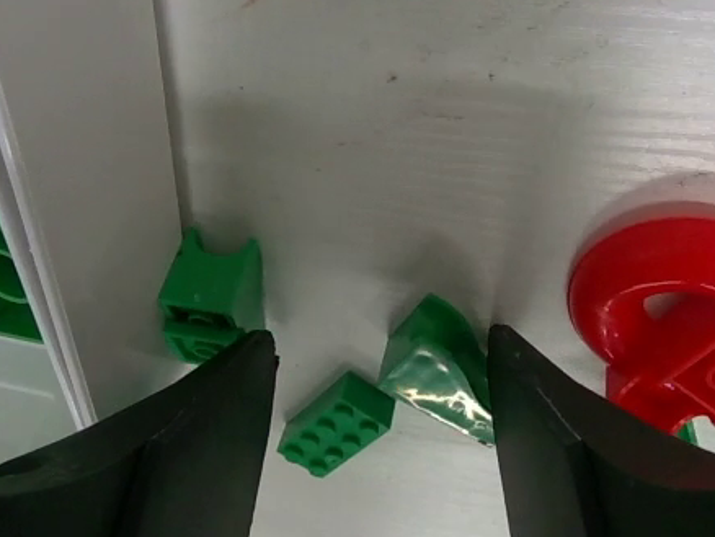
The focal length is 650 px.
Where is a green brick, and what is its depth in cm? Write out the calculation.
Pixel: (435, 363)
Edges: (429, 413), (472, 330)
Size in the image = sqrt((472 - 429)^2 + (413 - 330)^2) = 93 px
Real size ≈ 2.1 cm
Distance from the camera = focal length * real size / size in the image = 650 * 2.1 / 93 = 14.7 cm
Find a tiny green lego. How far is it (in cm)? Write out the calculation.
Pixel: (351, 415)
Edges: (315, 400), (359, 453)
Size in the image = sqrt((359 - 315)^2 + (453 - 400)^2) = 69 px
Real size ≈ 1.8 cm
Distance from the camera = focal length * real size / size in the image = 650 * 1.8 / 69 = 17.0 cm
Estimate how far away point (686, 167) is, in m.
0.119
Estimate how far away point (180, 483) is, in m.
0.086
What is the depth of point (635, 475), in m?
0.063
